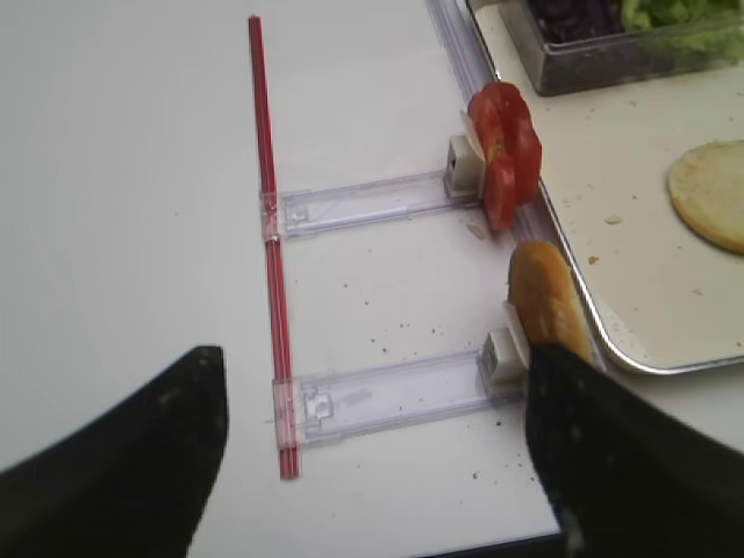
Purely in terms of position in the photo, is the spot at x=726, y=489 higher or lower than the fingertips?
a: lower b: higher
a
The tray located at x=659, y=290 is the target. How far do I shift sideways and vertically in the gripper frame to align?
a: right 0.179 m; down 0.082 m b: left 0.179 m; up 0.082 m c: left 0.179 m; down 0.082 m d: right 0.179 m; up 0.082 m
a
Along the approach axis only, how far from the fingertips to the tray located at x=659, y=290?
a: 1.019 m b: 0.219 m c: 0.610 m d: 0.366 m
b
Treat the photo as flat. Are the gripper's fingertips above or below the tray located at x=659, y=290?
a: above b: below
b
